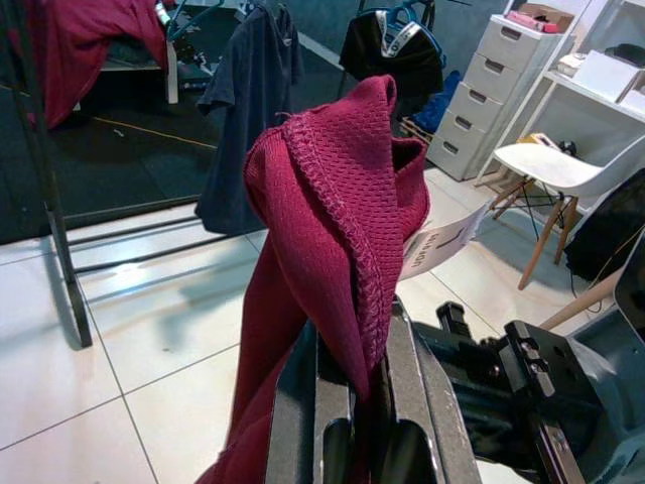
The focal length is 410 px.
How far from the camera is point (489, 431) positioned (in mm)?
150

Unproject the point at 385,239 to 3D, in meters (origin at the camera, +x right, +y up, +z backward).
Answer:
(0.011, 0.000, -0.078)

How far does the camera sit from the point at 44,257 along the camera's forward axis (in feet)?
3.856

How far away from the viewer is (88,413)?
2.983ft

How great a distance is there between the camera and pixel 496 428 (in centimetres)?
15.0

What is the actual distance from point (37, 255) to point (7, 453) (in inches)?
21.90

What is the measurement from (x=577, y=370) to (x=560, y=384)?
0.014 metres

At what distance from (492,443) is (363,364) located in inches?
4.45

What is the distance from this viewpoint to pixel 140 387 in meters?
0.977

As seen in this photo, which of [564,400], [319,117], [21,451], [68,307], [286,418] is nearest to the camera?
[286,418]

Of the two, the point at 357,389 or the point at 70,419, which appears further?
the point at 70,419

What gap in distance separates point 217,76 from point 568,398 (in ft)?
3.024

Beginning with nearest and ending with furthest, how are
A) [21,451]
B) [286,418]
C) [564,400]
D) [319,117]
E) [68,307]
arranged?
[286,418], [319,117], [564,400], [21,451], [68,307]

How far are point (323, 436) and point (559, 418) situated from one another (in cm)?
12.3

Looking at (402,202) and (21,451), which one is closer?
(402,202)

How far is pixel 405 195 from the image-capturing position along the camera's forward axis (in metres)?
0.097

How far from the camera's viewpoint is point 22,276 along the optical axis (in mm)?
1111

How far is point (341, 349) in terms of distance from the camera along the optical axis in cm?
7.1

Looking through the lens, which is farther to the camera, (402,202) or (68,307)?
(68,307)

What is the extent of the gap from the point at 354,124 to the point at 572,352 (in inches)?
5.43

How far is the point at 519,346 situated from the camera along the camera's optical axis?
0.160 meters

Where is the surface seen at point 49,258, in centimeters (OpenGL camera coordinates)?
(-80.5, -5.1, -117.6)

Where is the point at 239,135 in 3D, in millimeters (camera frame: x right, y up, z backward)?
(-215, 260, -1003)
